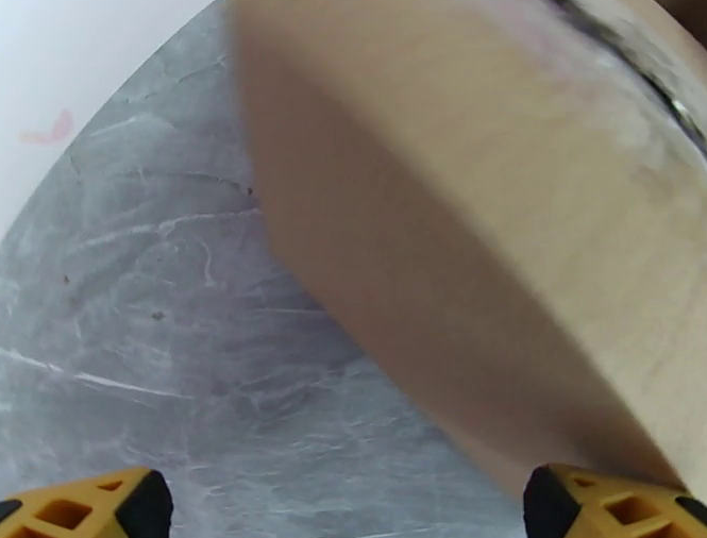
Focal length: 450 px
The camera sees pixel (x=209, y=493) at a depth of 10.6 in.
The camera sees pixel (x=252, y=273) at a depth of 12.0 in.
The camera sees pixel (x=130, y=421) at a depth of 11.6 in.
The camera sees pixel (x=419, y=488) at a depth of 9.7 in.
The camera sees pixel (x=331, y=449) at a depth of 10.3 in.
